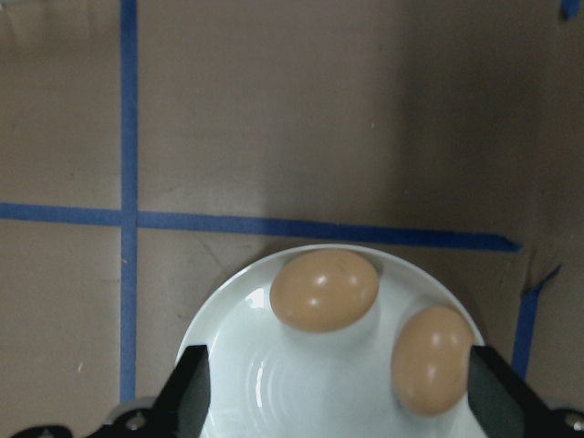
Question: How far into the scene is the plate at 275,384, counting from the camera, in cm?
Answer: 25.6 cm

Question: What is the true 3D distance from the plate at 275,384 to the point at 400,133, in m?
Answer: 0.165 m

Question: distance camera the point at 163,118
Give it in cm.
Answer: 24.3 cm

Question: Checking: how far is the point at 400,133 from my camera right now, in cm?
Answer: 23.7 cm

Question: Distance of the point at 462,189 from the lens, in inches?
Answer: 9.4 in

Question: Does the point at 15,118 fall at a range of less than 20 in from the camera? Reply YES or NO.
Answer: YES

